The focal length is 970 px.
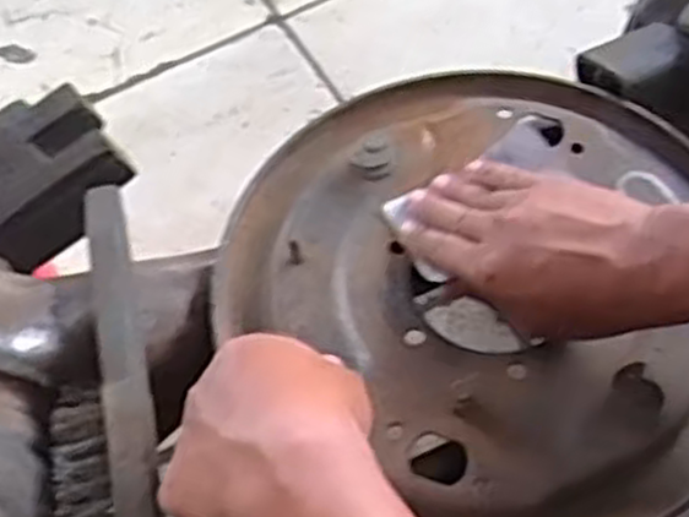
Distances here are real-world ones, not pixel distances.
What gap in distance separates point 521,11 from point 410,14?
4.98 inches

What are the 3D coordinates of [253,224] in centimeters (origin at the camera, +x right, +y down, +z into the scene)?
(-5.3, -2.0, 56.5)

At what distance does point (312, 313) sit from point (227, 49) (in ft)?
2.035

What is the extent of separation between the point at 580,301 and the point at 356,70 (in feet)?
2.151

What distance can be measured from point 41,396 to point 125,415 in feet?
0.203

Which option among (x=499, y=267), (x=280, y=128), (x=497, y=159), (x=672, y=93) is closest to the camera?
(x=499, y=267)

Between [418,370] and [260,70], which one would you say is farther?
[260,70]

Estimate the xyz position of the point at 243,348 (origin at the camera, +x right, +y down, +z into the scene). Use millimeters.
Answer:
(-43, 38, 414)

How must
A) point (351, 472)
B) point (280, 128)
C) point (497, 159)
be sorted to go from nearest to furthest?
point (351, 472) → point (497, 159) → point (280, 128)

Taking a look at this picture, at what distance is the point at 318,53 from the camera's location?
3.523ft

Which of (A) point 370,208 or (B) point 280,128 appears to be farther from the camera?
(B) point 280,128

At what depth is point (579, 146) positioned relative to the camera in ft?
1.874

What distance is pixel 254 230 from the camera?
0.564 meters

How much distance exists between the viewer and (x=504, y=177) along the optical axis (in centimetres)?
52.5

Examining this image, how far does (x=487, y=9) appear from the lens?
1.093 m

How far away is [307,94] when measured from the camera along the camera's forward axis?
1.039 m

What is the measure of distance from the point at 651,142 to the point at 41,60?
0.742 metres

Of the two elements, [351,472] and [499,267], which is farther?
[499,267]

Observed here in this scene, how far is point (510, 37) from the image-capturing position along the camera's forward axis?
1082 mm

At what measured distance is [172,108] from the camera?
1.040 m

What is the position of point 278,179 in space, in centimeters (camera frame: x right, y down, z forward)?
(-3.9, -4.7, 58.3)

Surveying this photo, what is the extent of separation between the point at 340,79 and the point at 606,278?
65.8cm

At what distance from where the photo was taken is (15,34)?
1099mm
